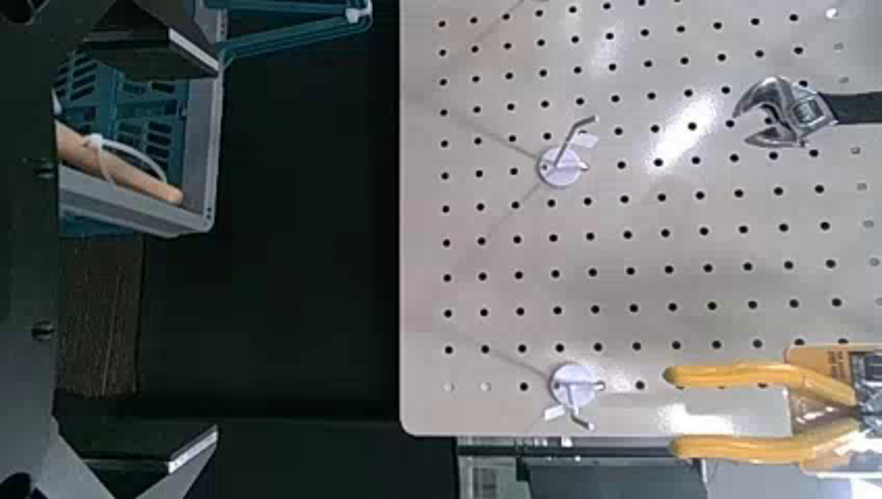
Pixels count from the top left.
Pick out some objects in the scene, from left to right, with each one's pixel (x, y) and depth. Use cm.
teal plastic crate: [94, 96], 32.4 cm
white pegboard hook: [560, 167], 36.6 cm
white pegboard hook: [573, 387], 34.0 cm
beige pegboard: [579, 179], 36.6 cm
silver adjustable wrench: [797, 113], 26.7 cm
yellow-handled pliers: [816, 443], 24.1 cm

